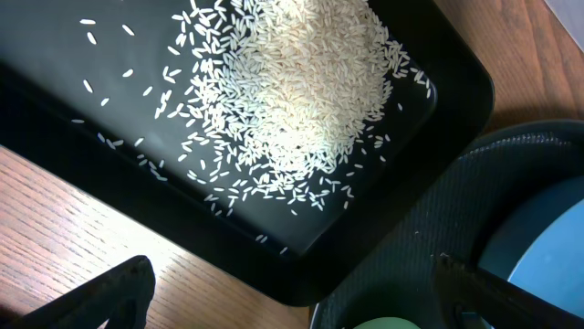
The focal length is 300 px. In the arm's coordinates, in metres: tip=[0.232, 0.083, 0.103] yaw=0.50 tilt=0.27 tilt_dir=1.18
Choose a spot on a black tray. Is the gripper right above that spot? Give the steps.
Black tray: pixel (49, 56)
Going straight down, the gripper lands at: (259, 168)
Offset right in the picture: about -0.111 m
Offset up in the picture: about 0.068 m
Picture right, in the arm's axes = (cos(yaw), sin(yaw)) = (cos(0.50), sin(0.50)) = (0.878, 0.479)
Picture up, in the arm's axes = (-sin(yaw), cos(yaw)) = (-0.479, 0.878)
Move = offset right * picture right + offset up * picture up = -0.111 * (0.878, 0.479) + 0.068 * (-0.479, 0.878) = (-0.130, 0.007) m
Target = tip + move = (0.232, 0.083) + (-0.130, 0.007) = (0.102, 0.090) m
Distance to move = sqrt((-0.130)^2 + 0.007^2) = 0.130 m
Lined up (within 0.02 m)? 0.130 >= 0.02, so no
